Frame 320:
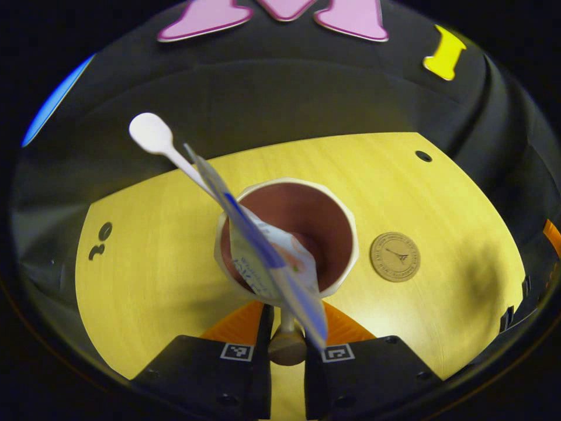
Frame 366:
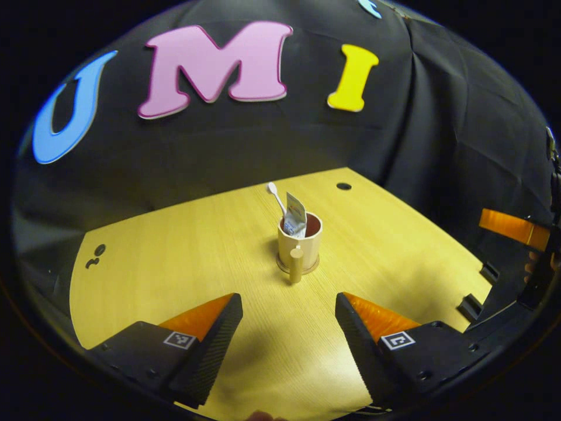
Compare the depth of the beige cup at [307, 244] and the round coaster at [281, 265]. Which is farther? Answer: Looks like the round coaster.
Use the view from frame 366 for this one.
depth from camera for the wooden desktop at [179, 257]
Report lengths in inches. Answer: It's 14.8 inches away.
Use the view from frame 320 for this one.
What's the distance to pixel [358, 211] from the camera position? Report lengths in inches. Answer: Close to 11.7 inches.
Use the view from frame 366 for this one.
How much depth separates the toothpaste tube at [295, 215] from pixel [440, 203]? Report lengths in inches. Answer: Roughly 12.4 inches farther from the camera.
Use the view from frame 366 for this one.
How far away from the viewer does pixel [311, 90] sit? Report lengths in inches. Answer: I'd estimate 16.1 inches.
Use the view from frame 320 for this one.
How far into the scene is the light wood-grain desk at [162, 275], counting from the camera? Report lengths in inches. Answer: Depth: 9.3 inches.
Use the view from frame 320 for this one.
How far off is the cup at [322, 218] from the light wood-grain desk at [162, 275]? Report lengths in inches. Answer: Just about 10.5 inches.
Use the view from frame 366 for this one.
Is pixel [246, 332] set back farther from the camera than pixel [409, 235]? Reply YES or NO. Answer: NO
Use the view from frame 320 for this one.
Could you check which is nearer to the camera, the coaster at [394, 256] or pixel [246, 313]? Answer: Pixel [246, 313] is the nearer one.
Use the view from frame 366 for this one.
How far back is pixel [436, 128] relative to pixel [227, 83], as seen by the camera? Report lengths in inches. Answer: 6.7 inches farther.
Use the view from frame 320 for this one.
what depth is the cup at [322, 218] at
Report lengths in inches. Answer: Roughly 4.7 inches.
